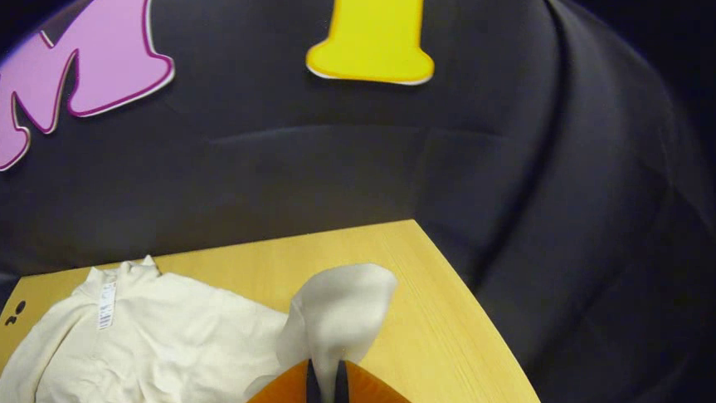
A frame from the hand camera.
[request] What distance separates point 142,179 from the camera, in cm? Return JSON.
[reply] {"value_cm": 28.5}
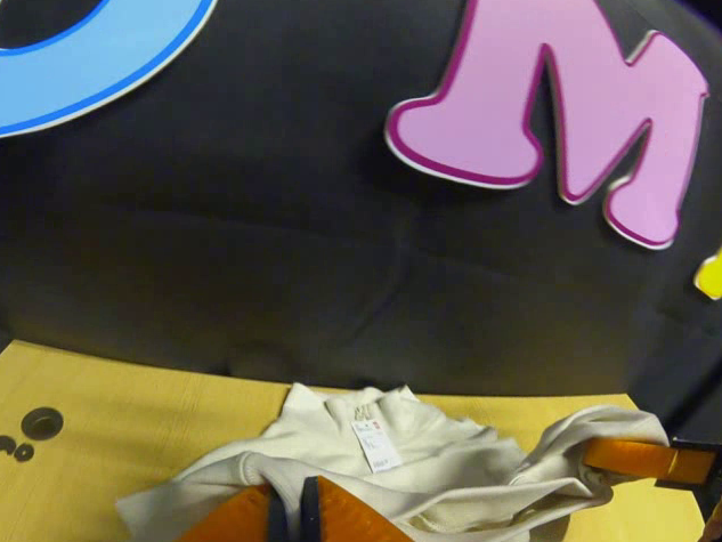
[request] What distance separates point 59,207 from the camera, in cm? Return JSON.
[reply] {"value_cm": 20.0}
